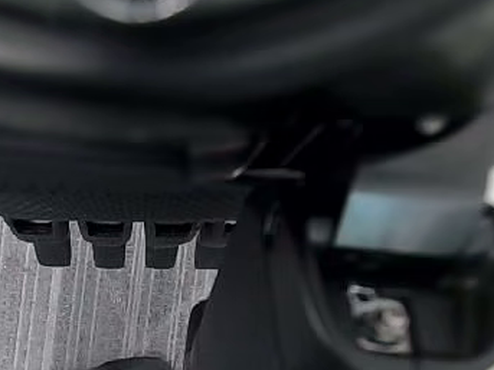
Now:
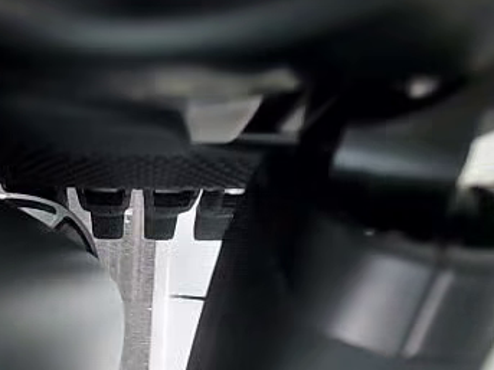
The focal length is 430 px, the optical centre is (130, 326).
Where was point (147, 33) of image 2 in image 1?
moved
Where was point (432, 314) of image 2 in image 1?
moved
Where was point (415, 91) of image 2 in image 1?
moved
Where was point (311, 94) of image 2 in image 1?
moved
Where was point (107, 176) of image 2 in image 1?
on the gripper
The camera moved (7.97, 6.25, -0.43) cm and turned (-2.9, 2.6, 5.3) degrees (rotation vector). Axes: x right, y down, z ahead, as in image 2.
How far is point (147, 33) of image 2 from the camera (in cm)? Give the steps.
Match in image 1: it moved, so can't triangulate
Depth by eye: about 4.4 cm
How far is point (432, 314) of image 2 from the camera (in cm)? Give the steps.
Match in image 1: it moved, so can't triangulate
Depth by eye: about 4.5 cm
